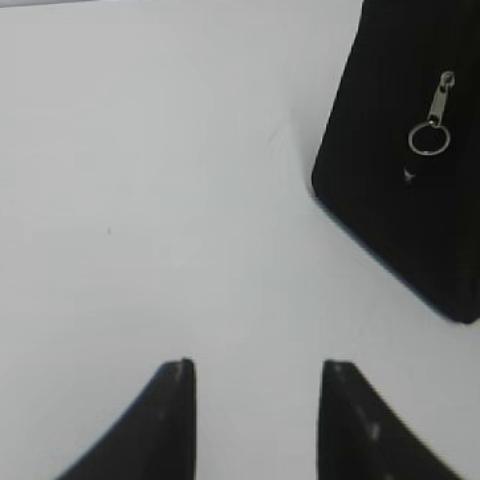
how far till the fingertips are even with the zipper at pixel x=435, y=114 Something like 28.6 cm.
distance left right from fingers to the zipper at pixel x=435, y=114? Looks like 10.9 cm to the right.
